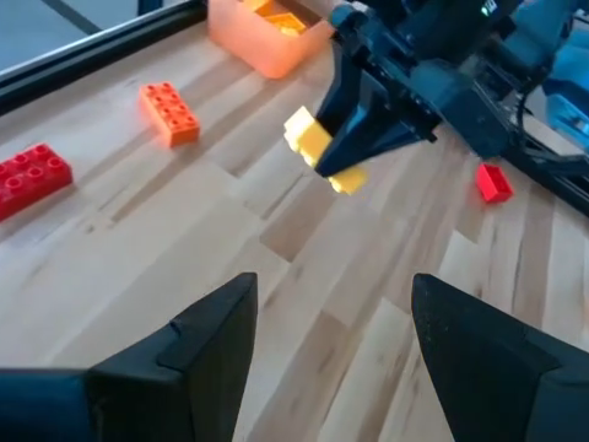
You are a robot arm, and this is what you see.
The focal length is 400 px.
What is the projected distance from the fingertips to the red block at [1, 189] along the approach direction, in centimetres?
about 17.5cm
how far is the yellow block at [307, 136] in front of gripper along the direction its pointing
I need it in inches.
about 6.0in
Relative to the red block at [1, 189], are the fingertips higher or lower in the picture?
lower
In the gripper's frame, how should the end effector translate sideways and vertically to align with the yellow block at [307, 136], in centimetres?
1.0cm to the left, 2.3cm up
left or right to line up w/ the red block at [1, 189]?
left
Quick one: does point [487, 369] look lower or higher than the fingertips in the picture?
lower
